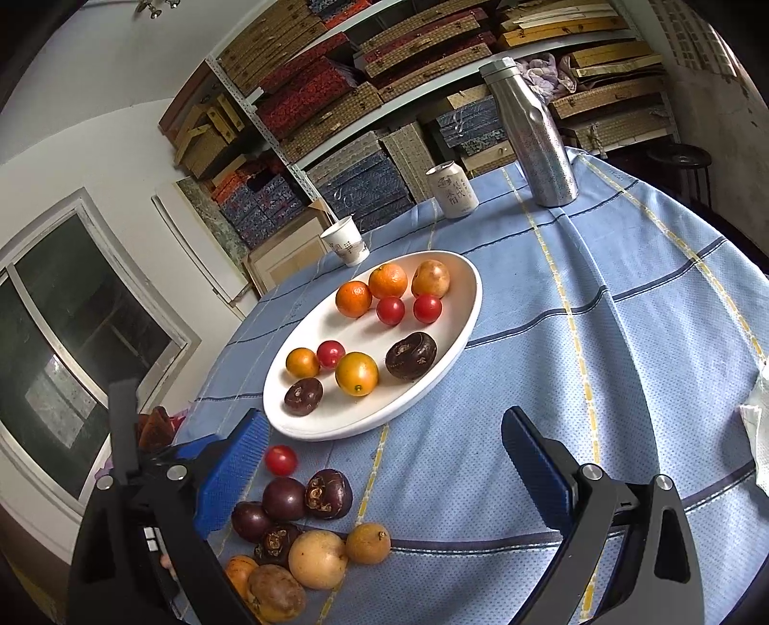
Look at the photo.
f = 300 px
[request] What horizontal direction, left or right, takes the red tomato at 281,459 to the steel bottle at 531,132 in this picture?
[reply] right
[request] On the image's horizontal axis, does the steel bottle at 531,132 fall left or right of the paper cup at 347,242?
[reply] right
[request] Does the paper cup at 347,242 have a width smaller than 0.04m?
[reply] nope
